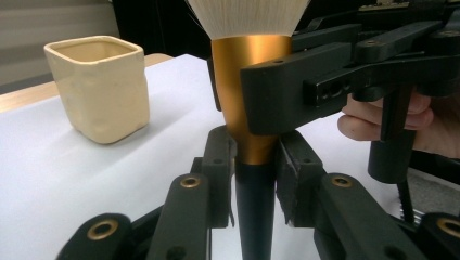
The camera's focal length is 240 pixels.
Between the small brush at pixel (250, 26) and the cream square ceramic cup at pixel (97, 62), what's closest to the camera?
The small brush, I think.
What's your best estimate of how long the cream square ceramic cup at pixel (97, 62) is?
It measures roughly 5.3 in.
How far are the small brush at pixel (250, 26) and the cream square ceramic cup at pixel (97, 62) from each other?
It comes to 8.5 in.
